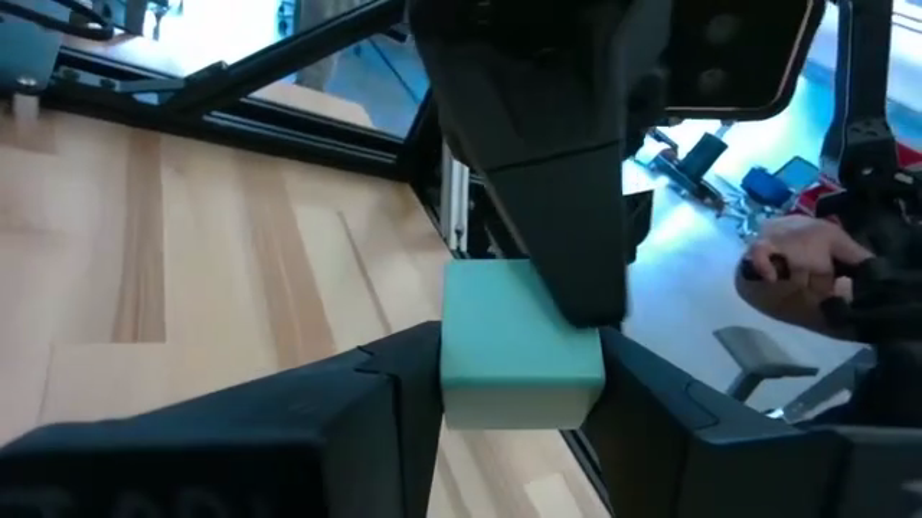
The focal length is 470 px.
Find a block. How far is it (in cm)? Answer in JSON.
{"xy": [523, 367], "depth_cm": 9.0}
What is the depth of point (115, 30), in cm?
42.3
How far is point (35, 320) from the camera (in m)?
0.21
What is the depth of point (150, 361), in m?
0.22
